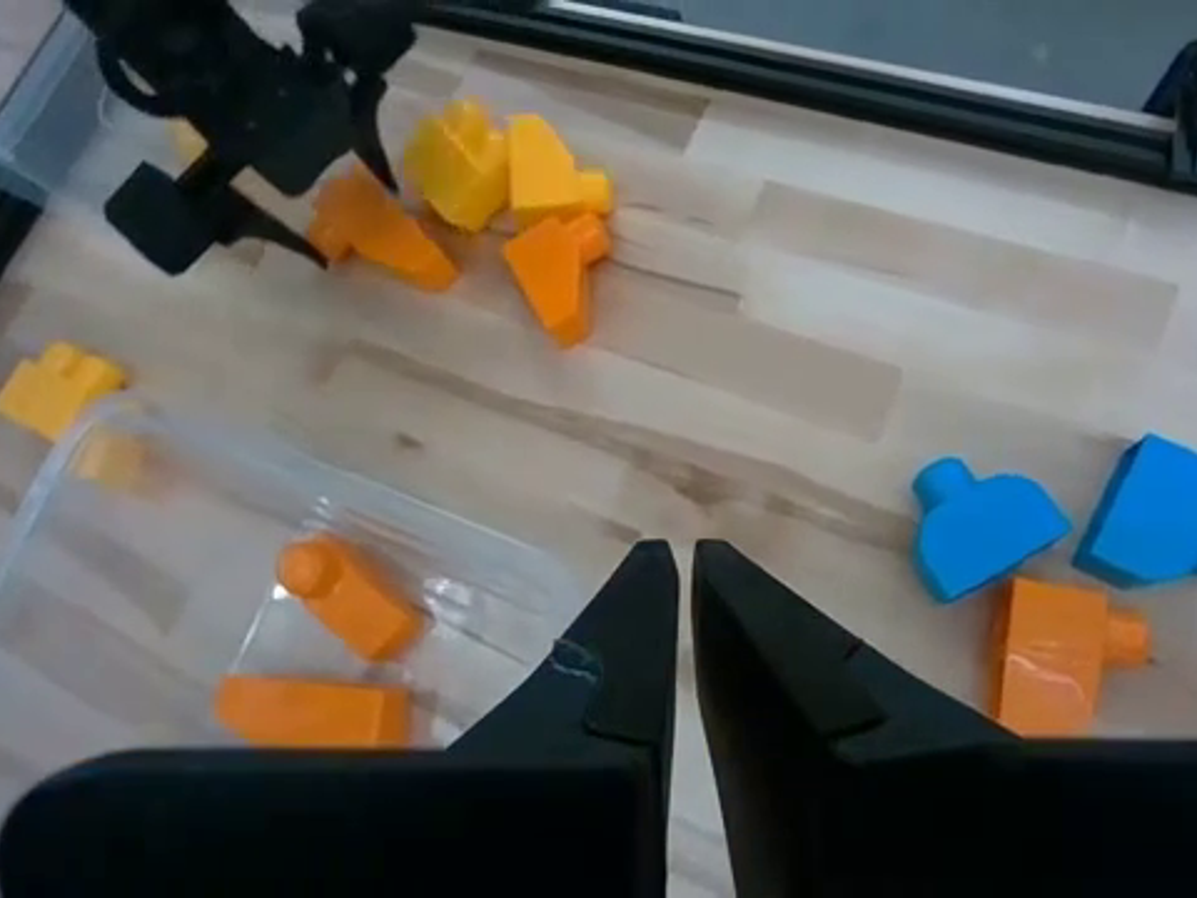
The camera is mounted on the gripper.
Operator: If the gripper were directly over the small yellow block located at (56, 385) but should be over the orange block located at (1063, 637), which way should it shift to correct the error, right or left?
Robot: right
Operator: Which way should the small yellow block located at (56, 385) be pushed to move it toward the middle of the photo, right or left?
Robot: right
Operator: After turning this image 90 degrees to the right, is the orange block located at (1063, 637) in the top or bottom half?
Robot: bottom
